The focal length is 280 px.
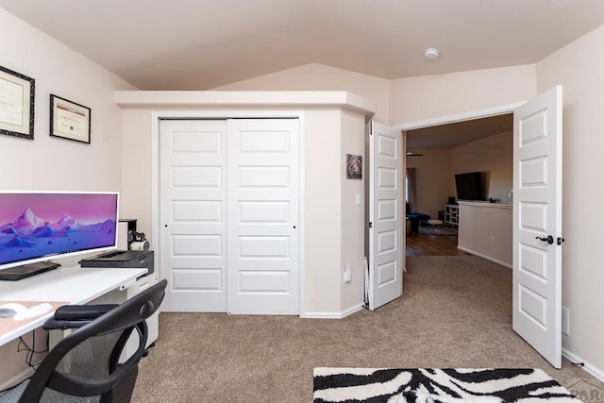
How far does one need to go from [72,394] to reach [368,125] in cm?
316

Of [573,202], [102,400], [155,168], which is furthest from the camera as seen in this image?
[155,168]

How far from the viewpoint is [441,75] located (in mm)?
3078

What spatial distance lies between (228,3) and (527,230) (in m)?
2.96

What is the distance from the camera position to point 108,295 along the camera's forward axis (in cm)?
206

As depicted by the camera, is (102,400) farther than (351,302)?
No

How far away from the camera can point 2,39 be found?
1748 mm

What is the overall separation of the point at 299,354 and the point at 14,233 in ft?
6.35

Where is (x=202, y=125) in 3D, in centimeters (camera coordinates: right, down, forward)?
(-102, -78, 291)

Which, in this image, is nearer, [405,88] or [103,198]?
[103,198]

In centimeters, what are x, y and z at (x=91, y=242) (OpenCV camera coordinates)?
(-142, 27, 192)

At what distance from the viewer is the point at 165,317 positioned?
111 inches

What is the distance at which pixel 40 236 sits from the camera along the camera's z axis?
5.40 ft

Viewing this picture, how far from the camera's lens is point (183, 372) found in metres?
1.97

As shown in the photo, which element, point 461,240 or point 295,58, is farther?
point 461,240

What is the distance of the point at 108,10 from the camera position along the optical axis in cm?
195

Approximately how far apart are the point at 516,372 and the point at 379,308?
1283mm

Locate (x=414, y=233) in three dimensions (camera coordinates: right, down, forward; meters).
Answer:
(3.26, 0.93, 8.23)

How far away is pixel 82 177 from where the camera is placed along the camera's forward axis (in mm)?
2359

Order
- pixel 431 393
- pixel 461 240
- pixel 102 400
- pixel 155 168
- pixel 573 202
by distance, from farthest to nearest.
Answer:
pixel 461 240, pixel 155 168, pixel 573 202, pixel 431 393, pixel 102 400

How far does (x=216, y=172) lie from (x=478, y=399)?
270 cm

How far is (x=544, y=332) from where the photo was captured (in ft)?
6.93

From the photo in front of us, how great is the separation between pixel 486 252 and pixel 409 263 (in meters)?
1.64
